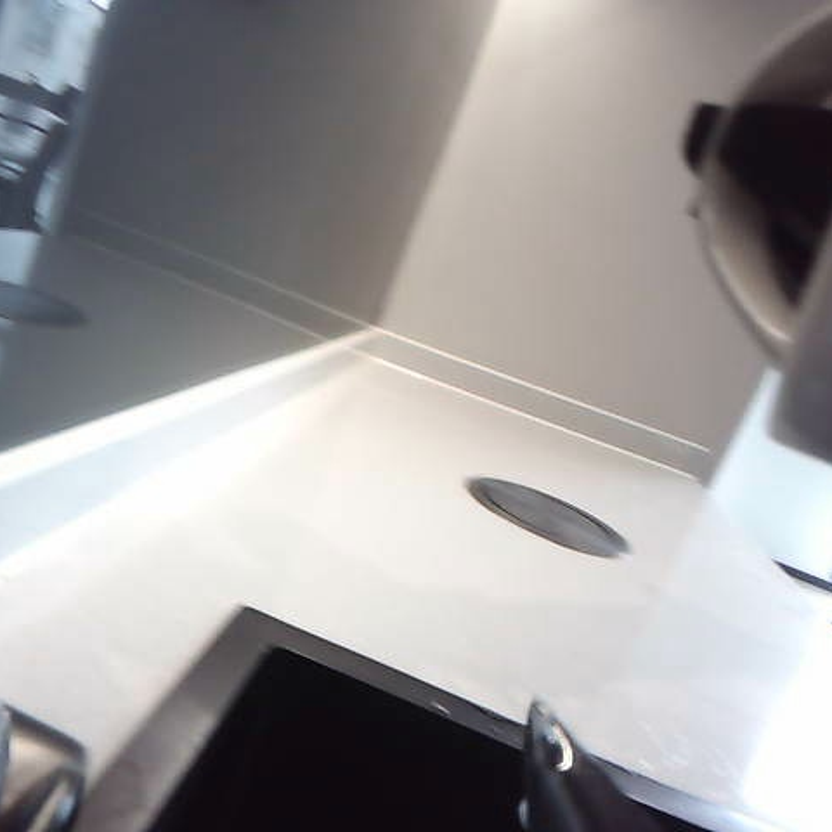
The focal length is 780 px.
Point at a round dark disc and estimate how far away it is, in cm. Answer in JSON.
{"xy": [548, 517], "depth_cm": 75.7}
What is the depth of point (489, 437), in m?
1.028
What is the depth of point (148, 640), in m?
0.361
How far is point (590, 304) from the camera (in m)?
1.213
